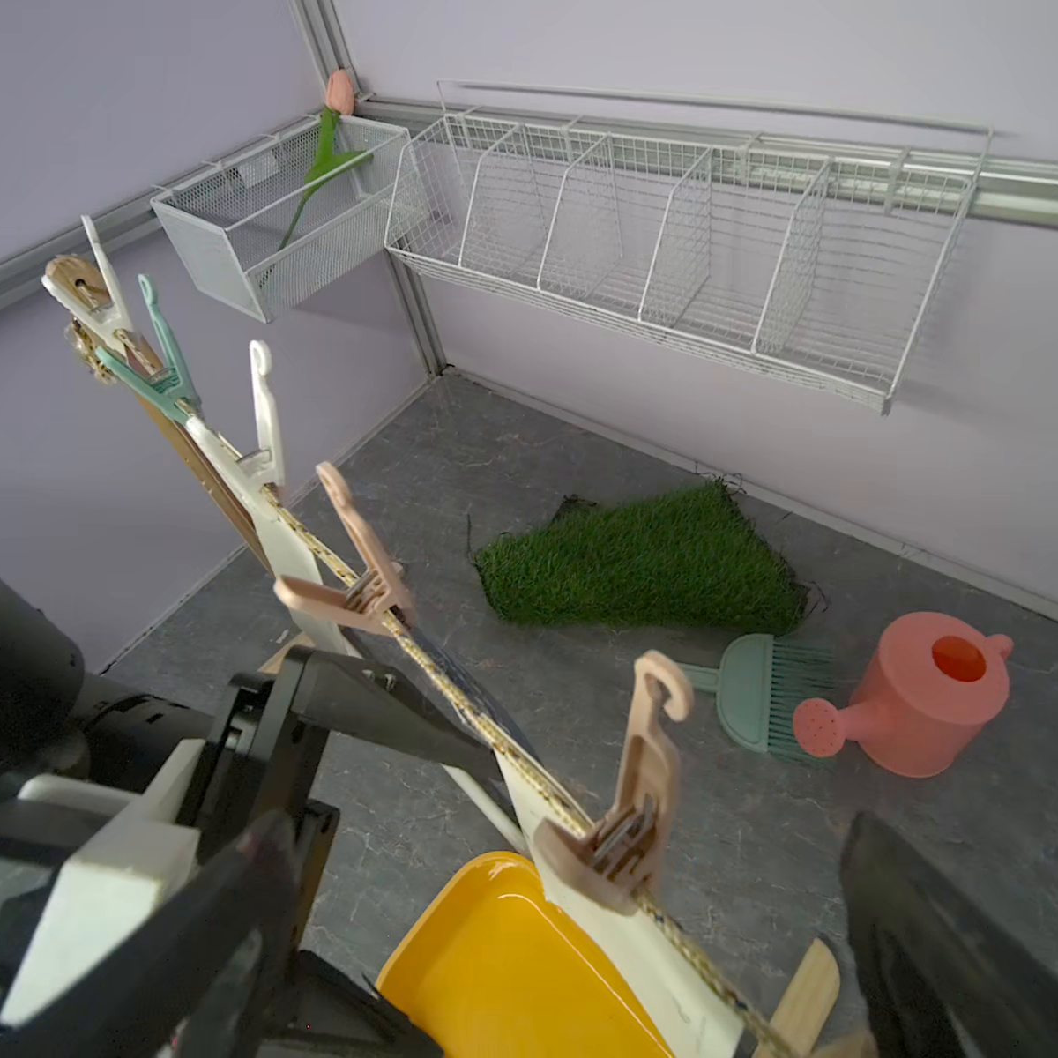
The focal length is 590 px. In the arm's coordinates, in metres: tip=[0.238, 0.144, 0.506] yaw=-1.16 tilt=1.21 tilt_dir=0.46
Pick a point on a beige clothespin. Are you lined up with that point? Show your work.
Beige clothespin: at (637, 821)
Spot straight below the gripper: (652, 1044)
Error right in the picture ≈ 0.011 m (measured in the arm's xy plane; from this camera angle, the point appears left of the landing spot)
Error up in the picture ≈ 0.015 m
Picture right, in the arm's axes = (cos(yaw), sin(yaw)) = (cos(-1.16), sin(-1.16)) = (0.399, -0.917)
Picture up, in the arm's axes = (-sin(yaw), cos(yaw)) = (0.917, 0.399)
Move = error right * picture right + error up * picture up = 0.011 * (0.399, -0.917) + 0.015 * (0.917, 0.399) = (0.018, -0.004) m
Goal = tip + move = (0.238, 0.144) + (0.018, -0.004) = (0.256, 0.140) m
Distance to move = sqrt(0.018^2 + (-0.004)^2) = 0.018 m
Lined up (within 0.02 m)? 0.018 < 0.02, so yes
